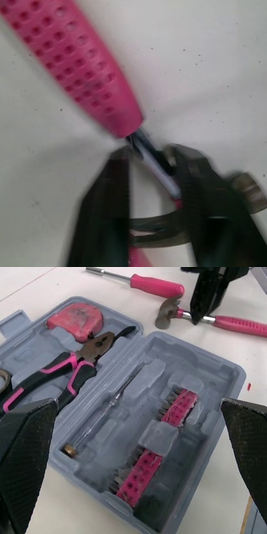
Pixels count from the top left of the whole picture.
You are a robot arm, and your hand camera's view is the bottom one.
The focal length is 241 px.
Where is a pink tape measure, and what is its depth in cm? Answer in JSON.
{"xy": [75, 319], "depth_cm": 30.4}
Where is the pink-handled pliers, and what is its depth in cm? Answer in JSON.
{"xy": [62, 373], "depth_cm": 26.1}
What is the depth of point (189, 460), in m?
0.211
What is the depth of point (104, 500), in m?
0.178
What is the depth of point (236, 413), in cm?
9.4
